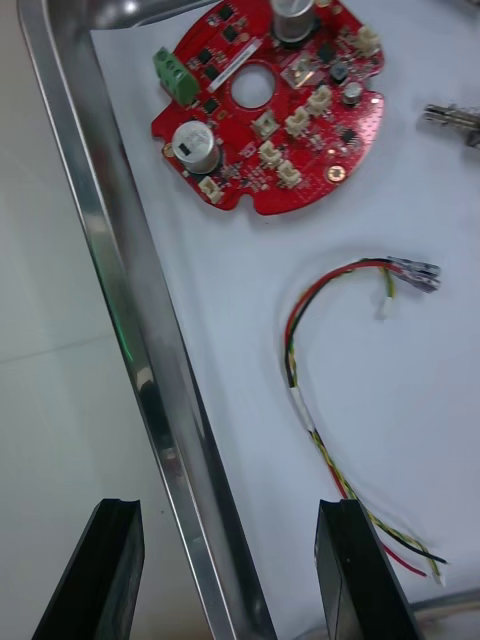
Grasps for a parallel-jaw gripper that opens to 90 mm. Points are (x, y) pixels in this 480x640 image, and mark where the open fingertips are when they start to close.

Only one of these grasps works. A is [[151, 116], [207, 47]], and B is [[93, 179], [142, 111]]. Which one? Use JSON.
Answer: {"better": "A", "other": "misses"}

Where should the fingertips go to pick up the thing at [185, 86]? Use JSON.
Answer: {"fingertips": [[149, 110], [203, 48]]}

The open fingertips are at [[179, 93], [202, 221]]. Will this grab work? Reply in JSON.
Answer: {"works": true}

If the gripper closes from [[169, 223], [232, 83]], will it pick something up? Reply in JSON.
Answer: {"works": true}

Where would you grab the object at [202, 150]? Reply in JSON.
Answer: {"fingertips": [[156, 145], [242, 175]]}

